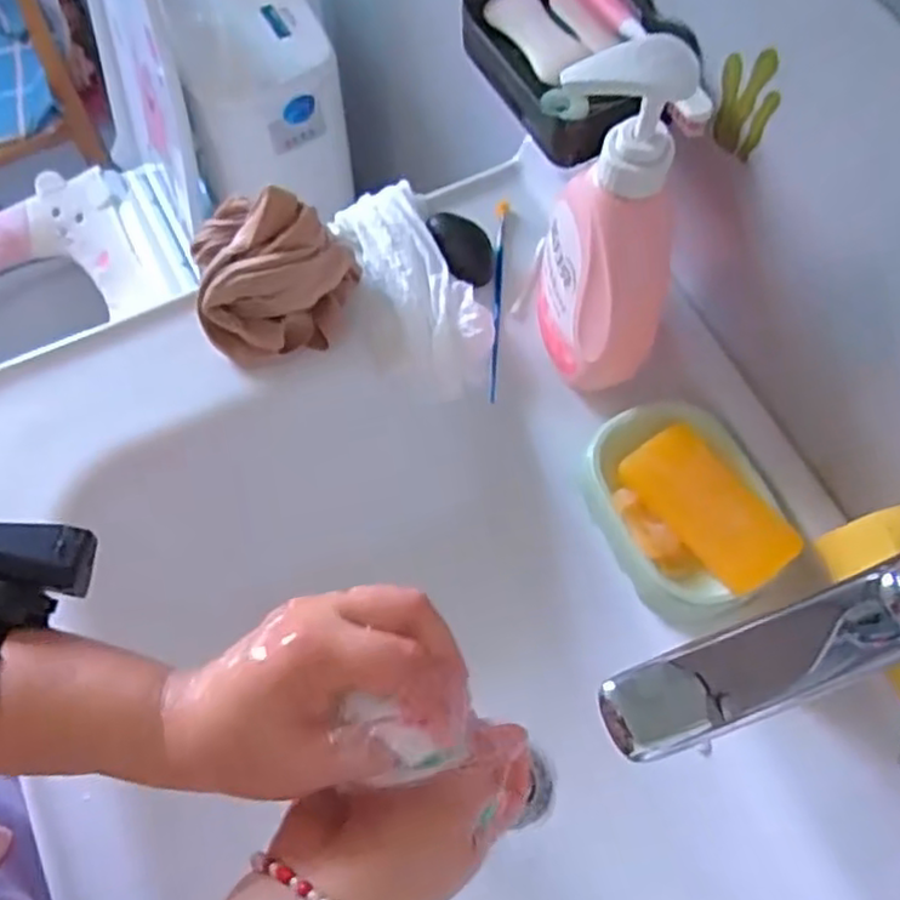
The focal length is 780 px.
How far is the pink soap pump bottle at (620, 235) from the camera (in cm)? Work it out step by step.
Endpoints: (631, 40), (579, 392)
True size ≈ 19.5 cm
Size in pixels = sqrt((631 - 579)^2 + (392 - 40)^2) = 356 px
Distance = focal length * true size / size in pixels = 780 * 19.5 / 356 = 42.7 cm
